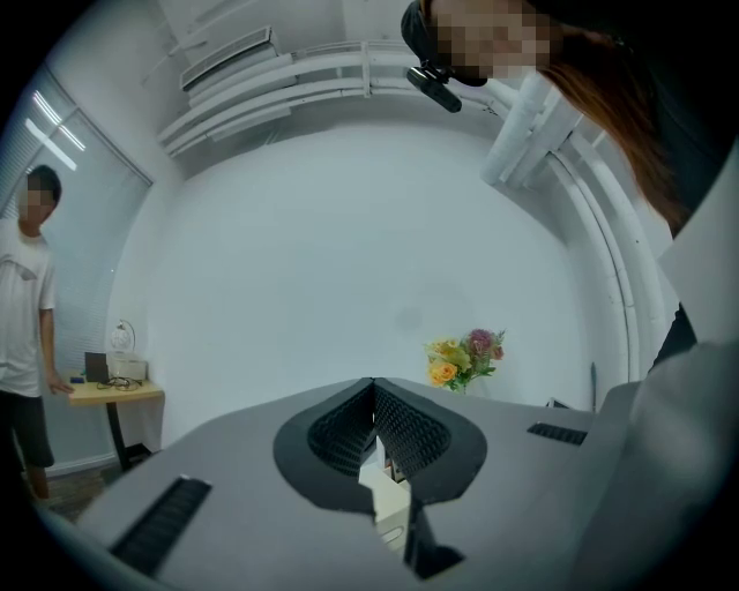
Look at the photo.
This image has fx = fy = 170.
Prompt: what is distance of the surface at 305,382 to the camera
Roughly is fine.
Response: about 62 centimetres

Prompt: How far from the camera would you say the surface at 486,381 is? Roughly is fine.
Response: about 59 centimetres

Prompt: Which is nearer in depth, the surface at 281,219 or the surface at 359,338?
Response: the surface at 359,338

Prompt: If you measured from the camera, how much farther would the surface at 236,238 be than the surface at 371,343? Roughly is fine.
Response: about 17 centimetres

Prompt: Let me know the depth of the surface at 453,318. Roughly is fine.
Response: about 67 centimetres

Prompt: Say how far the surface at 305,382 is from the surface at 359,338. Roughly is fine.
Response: about 28 centimetres

